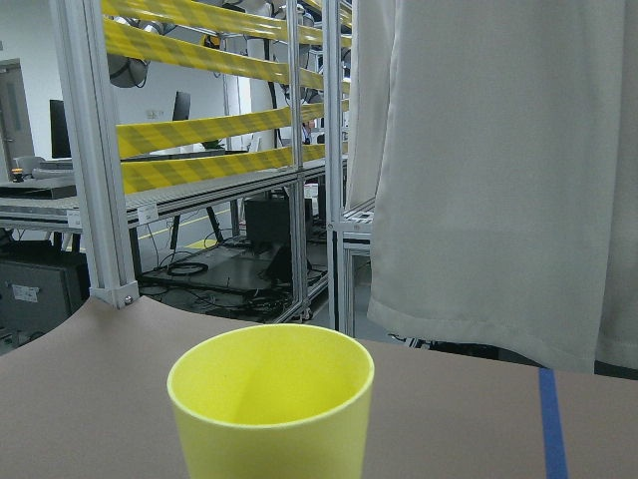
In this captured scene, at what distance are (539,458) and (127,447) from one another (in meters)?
0.250

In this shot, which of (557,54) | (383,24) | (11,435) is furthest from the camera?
(383,24)

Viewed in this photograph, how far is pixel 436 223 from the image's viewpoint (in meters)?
0.909

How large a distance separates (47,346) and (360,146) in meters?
0.867

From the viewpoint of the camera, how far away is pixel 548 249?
83.6 centimetres

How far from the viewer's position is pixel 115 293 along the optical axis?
1.549ft

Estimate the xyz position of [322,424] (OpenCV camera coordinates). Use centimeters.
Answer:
(0.1, 5.8, 14.8)

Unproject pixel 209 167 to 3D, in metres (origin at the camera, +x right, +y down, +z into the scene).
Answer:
(-0.391, -0.266, 1.657)

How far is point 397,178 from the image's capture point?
0.908m

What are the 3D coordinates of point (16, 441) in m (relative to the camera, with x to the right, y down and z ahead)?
(-0.198, 0.131, 0.301)

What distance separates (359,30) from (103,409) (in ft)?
3.334

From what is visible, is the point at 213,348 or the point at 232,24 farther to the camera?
the point at 232,24

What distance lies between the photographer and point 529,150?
0.819 m

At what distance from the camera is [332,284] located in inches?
40.92

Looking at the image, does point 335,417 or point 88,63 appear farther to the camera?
point 88,63

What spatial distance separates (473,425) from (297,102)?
6.846 feet

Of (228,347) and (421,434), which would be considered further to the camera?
(421,434)

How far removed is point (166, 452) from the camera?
286 millimetres

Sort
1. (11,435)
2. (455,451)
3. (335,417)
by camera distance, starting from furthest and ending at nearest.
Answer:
1. (11,435)
2. (455,451)
3. (335,417)

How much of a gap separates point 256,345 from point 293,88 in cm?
214.5

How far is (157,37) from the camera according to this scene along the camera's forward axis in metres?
1.402

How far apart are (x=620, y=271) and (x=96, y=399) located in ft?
2.662

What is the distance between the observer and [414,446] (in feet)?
0.914
